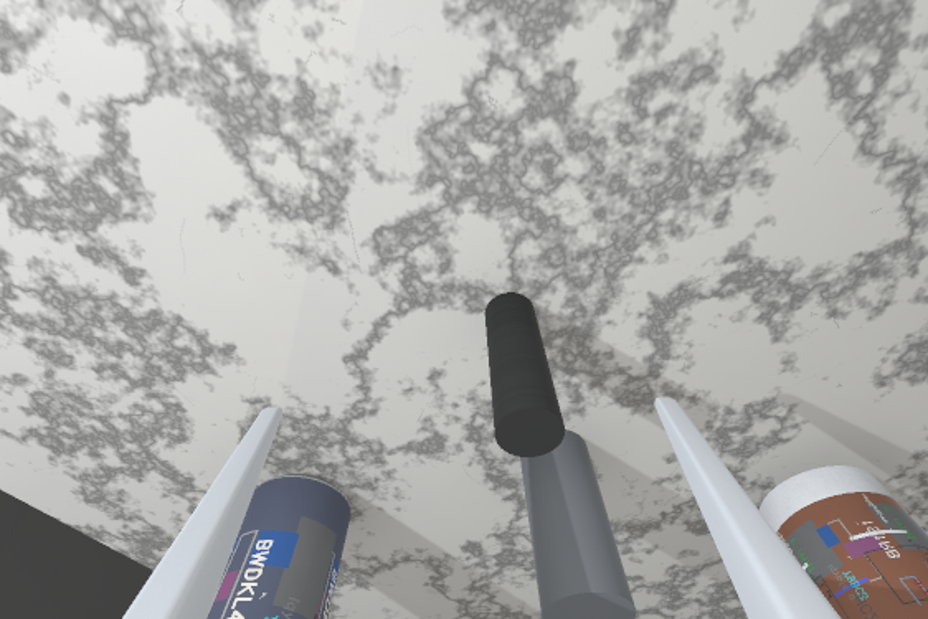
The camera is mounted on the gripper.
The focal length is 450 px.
Determine how far the end effector tips are from the cylinder at x=520, y=380.
Approx. 0.7 inches
Estimate the left/right move needed to align the gripper with the can at x=268, y=611.
Left: 3.1 inches
Say whether the cylinder at x=573, y=545 is less than 2 inches from the pincer tips. Write 1 for yes and 0 for no.
0
Along the gripper's forward direction, how far do the fingertips have left to pixel x=900, y=299?
Approx. 2.2 inches
